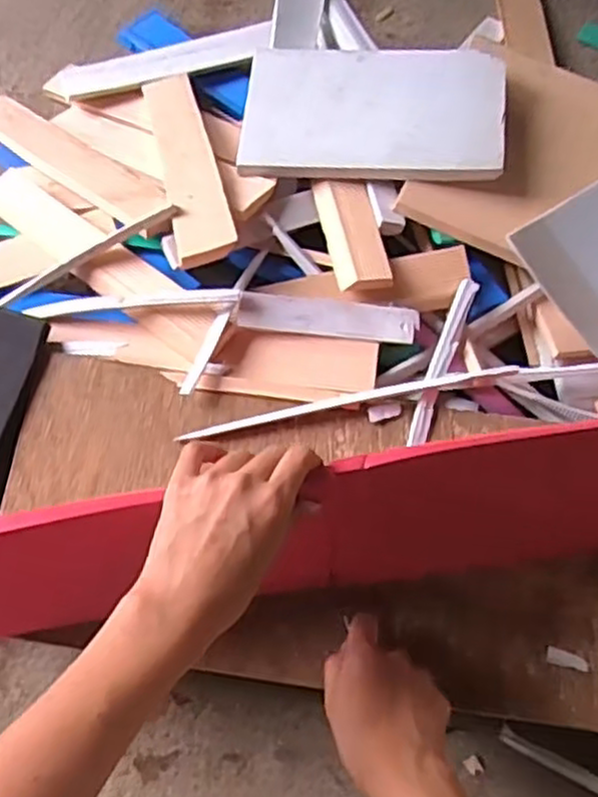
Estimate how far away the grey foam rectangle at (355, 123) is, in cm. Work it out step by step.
Opposite edges: (243, 115), (506, 118)
Actual size ≈ 23.5 cm
Apparent size = sqrt((506 - 243)^2 + (118 - 115)^2) = 263 px
Focal length ≈ 740 px
Distance from the camera = focal length * actual size / apparent size = 740 * 23.5 / 263 = 66.1 cm
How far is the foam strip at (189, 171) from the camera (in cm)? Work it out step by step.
Opposite edges: (171, 76), (211, 262)
Actual size ≈ 17.5 cm
Apparent size = sqrt((211 - 171)^2 + (262 - 76)^2) = 190 px
Distance from the camera = focal length * actual size / apparent size = 740 * 17.5 / 190 = 68.2 cm
